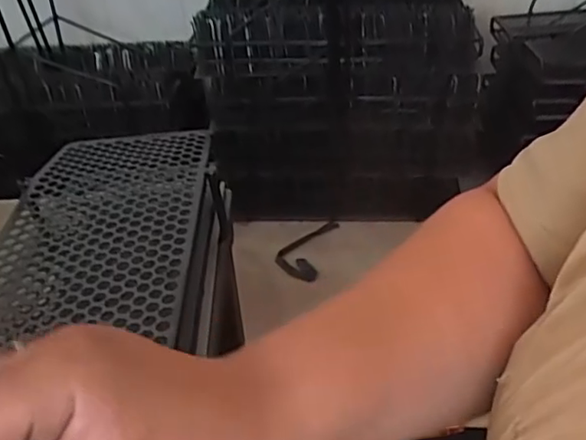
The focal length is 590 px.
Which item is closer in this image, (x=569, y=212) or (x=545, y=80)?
(x=569, y=212)

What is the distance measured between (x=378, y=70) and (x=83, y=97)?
0.610 metres

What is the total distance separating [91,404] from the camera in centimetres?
18.1

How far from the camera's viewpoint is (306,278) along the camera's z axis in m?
1.219

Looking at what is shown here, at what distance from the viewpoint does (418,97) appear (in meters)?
1.242

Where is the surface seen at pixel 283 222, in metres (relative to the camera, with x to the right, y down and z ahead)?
(-0.021, 0.006, 1.373)

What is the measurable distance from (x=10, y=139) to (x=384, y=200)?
85.5cm

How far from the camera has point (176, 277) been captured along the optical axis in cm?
38.1

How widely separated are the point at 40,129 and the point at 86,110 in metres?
0.115

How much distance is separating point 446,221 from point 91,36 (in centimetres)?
117.3

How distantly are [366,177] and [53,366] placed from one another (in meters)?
1.204

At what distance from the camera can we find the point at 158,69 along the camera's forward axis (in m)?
1.283

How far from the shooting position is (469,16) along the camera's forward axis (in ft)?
4.121

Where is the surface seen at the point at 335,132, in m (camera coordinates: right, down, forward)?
(0.091, -0.187, 1.254)

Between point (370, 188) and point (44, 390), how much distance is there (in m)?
1.248

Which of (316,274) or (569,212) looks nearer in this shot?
(569,212)

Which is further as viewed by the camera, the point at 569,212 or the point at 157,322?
the point at 157,322

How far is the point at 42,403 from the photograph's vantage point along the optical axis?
0.179 meters

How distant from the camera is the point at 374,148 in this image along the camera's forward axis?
50.72 inches

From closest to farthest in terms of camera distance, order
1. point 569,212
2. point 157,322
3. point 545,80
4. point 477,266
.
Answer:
point 569,212, point 477,266, point 157,322, point 545,80

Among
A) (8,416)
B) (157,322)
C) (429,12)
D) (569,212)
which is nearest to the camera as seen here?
(8,416)

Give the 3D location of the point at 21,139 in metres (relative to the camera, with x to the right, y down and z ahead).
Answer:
(-0.582, -0.171, 1.270)

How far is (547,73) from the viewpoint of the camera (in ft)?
3.606
